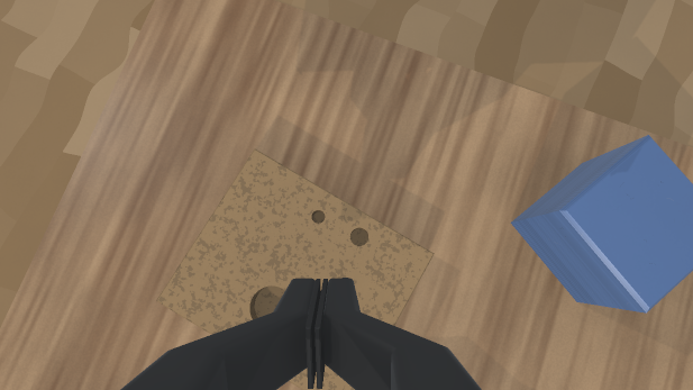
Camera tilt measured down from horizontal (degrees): 80
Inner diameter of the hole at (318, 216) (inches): 0.2
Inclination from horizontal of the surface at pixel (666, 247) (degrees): 0
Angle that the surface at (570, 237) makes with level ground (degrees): 90
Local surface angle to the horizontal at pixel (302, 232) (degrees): 0
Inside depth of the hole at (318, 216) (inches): 0.2
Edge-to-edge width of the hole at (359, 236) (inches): 0.3
